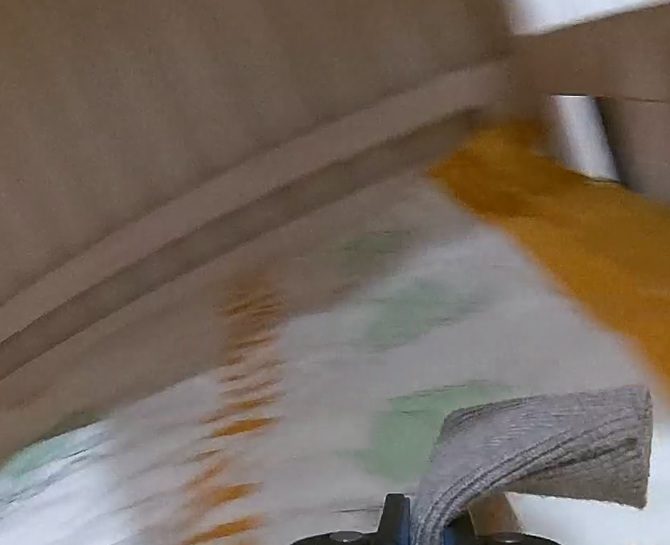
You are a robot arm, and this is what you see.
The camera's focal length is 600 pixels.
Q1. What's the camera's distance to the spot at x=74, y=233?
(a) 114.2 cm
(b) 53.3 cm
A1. a

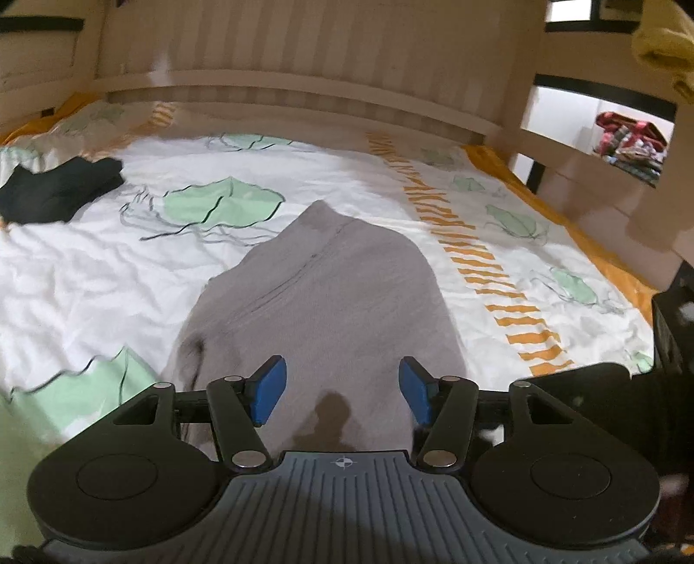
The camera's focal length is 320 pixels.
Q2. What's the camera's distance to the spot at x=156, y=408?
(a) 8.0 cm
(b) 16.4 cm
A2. a

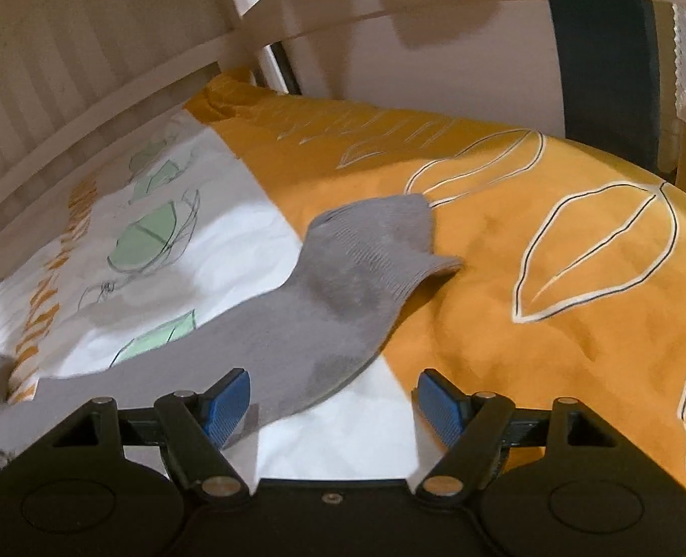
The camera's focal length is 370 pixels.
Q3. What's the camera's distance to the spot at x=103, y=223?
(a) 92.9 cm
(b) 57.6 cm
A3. b

